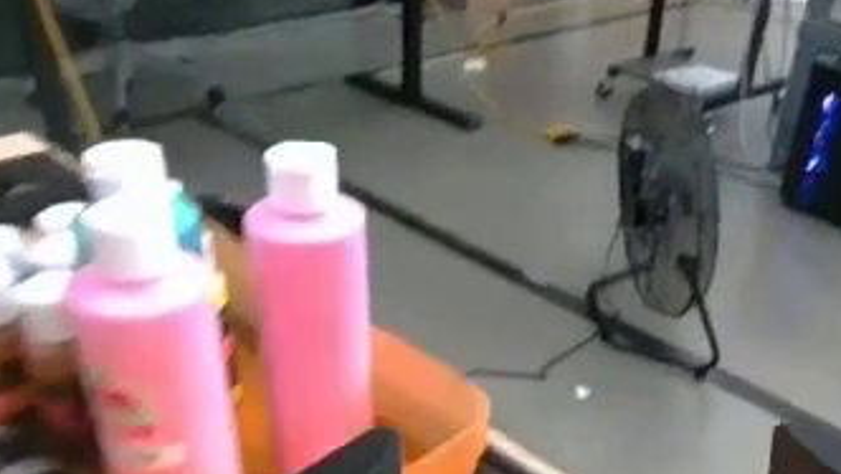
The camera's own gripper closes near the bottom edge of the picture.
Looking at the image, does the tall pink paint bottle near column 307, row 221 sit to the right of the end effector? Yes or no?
No.
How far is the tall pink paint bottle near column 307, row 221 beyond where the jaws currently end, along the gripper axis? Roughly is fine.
23 centimeters ahead.
